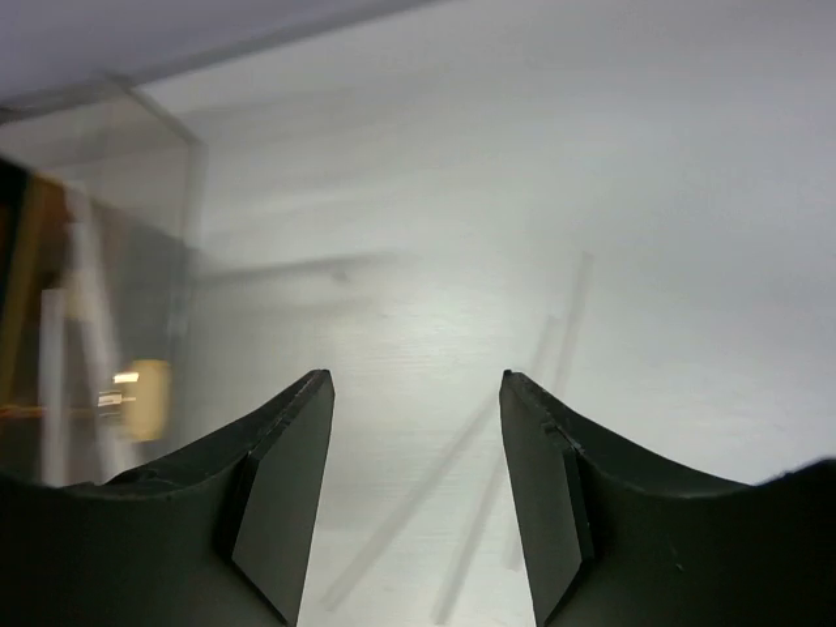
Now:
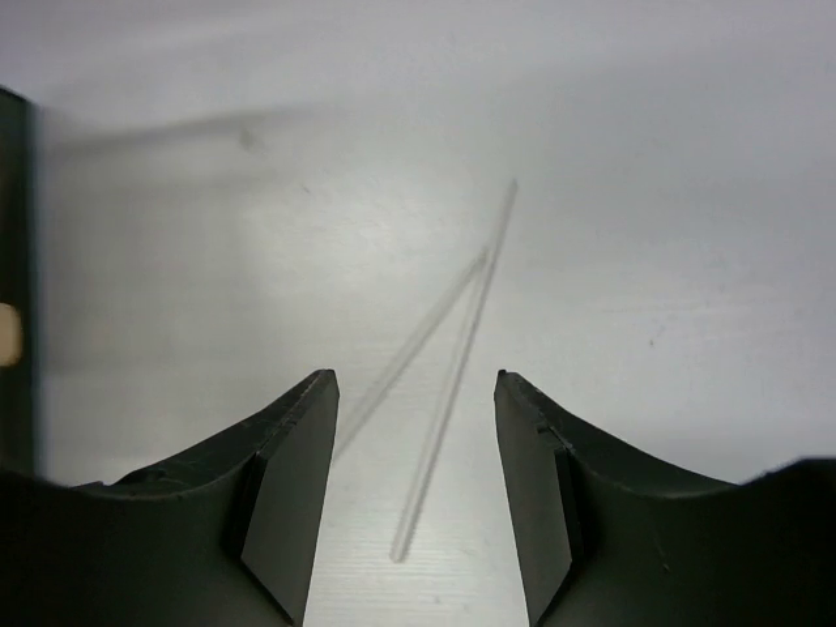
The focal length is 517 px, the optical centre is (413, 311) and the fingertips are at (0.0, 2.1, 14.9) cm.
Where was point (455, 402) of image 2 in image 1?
[495, 490]
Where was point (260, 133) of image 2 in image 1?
[351, 271]
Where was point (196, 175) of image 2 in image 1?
[294, 303]
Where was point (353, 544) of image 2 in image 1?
[400, 605]
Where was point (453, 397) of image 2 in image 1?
[495, 485]
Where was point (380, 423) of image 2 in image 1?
[430, 506]
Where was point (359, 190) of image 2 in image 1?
[427, 315]
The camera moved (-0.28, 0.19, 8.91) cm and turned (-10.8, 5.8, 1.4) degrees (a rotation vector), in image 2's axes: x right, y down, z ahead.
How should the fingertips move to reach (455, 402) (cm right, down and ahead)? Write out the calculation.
In image 1: (495, 490)
Lens distortion: small
With the camera's turn undone = (495, 490) rotated by (10.8, -5.8, -1.4) degrees = (442, 384)
Shift in y = 384 - 402 = -18 px
Pixels from centre = 384 - 311 = 73 px
Depth = (focal length · move down - pixels from centre · move ahead) / shift = (517 · 0.19 - 73 · 8.91) / (-18) = (98.23 - 650.43) / (-18) = -552.2 / (-18) = 30.7 cm
Right of the camera = (x - centre x) · depth / focal length = (455 - 413) · 30.7 / 517 = 2.5 cm
Down from the camera = (y - centre y) · depth / focal length = (402 - 311) · 30.7 / 517 = 5.4 cm
From the fingertips = (right, down, depth) - fingertips = (2.5, 5.4, 30.7) - (0.0, 2.1, 14.9) = (2.5, 3.3, 15.8) cm
Between the fingers? no
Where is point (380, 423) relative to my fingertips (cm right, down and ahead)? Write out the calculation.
In image 1: (430, 506)
Lens distortion: small
With the camera's turn undone = (430, 506) rotated by (10.8, -5.8, -1.4) degrees = (381, 401)
Shift in y = 401 - 423 = -22 px
Pixels from centre = 401 - 311 = 90 px
Depth = (focal length · move down - pixels from centre · move ahead) / shift = (517 · 0.19 - 90 · 8.91) / (-22) = (98.23 - 801.9) / (-22) = -703.67 / (-22) = 32.0 cm
Right of the camera = (x - centre x) · depth / focal length = (380 - 413) · 32.0 / 517 = -2.0 cm
Down from the camera = (y - centre y) · depth / focal length = (423 - 311) · 32.0 / 517 = 6.9 cm
From the fingertips = (right, down, depth) - fingertips = (-2.0, 6.9, 32.0) - (0.0, 2.1, 14.9) = (-2.0, 4.8, 17.1) cm
Between the fingers? no
